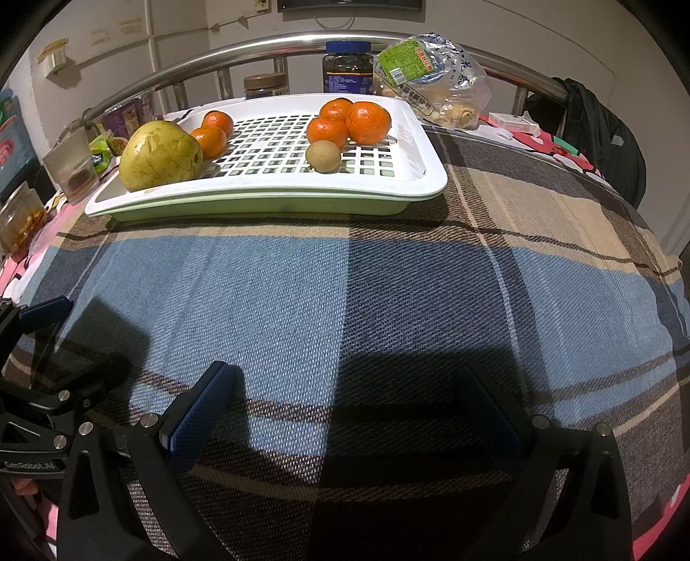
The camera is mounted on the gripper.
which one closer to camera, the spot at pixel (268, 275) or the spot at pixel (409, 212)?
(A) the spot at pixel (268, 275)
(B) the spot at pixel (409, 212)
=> (A)
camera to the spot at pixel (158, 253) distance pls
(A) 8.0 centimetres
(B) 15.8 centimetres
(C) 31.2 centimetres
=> (B)
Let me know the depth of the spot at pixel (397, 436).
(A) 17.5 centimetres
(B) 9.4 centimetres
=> (B)
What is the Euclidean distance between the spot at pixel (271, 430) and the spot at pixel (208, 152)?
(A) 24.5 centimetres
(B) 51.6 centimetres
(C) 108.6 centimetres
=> (A)
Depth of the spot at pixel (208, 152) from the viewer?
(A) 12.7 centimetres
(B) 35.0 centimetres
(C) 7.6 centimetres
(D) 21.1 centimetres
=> (D)
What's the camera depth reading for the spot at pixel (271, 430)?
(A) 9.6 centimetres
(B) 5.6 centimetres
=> (A)
